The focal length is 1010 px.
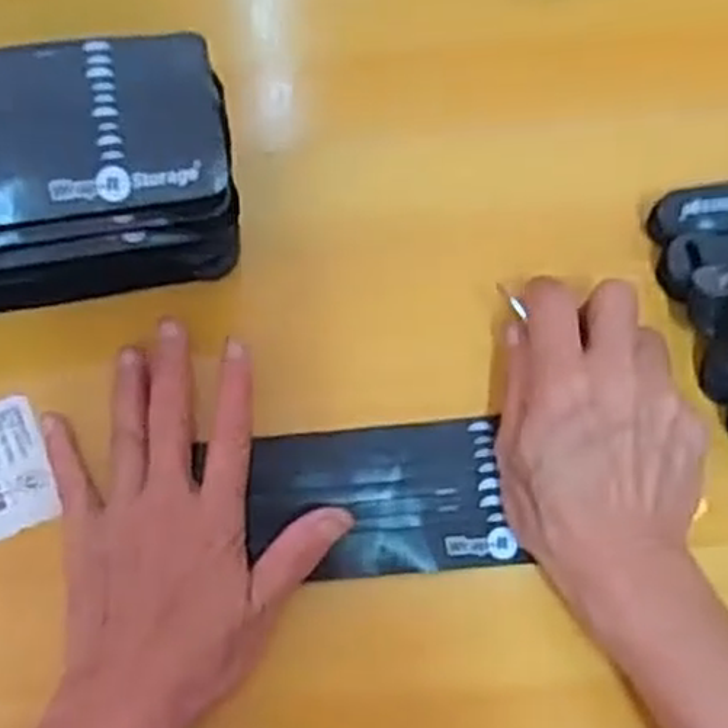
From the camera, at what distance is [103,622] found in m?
0.376

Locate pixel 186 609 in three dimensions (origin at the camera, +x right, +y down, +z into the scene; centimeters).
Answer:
(-6.9, 9.5, 38.0)

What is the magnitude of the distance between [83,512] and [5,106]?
16.5cm

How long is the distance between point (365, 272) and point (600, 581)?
18.2cm

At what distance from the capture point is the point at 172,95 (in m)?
0.401

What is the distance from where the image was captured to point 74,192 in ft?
1.263

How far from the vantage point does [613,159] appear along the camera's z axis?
1.685 feet

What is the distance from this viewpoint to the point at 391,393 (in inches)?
18.06

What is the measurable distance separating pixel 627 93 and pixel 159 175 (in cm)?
25.2

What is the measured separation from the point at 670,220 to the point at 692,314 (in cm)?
4.4

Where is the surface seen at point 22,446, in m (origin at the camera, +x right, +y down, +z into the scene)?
(-0.151, 0.037, 0.433)

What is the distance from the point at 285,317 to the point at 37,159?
13.5cm

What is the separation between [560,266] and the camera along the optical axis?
49.4 centimetres

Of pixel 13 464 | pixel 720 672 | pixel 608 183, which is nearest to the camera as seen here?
pixel 720 672

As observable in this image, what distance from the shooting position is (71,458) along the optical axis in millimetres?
421

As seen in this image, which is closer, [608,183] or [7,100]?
[7,100]

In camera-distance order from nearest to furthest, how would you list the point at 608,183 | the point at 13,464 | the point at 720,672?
the point at 720,672 < the point at 13,464 < the point at 608,183

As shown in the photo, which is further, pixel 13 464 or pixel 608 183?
pixel 608 183

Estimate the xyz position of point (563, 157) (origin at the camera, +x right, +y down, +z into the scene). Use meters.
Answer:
(0.096, -0.099, 0.517)

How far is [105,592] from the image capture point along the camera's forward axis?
384 mm

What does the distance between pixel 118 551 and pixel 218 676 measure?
0.064 m

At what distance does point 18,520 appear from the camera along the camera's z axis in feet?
1.381

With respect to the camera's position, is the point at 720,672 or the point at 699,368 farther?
the point at 699,368
